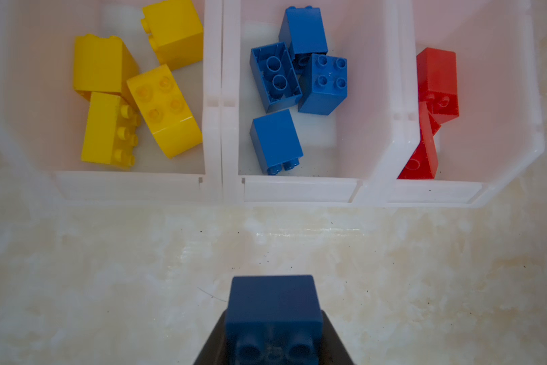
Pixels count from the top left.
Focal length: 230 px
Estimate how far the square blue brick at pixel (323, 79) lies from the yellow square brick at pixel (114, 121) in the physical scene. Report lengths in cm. approx 16.3 cm
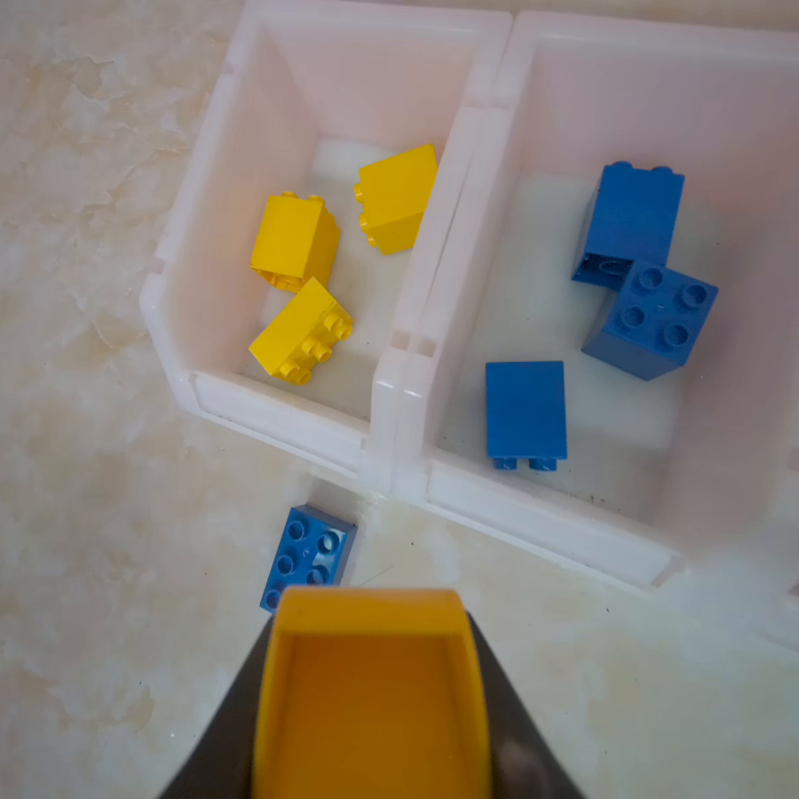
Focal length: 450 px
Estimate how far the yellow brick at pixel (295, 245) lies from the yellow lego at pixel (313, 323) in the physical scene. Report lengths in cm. approx 4.1 cm
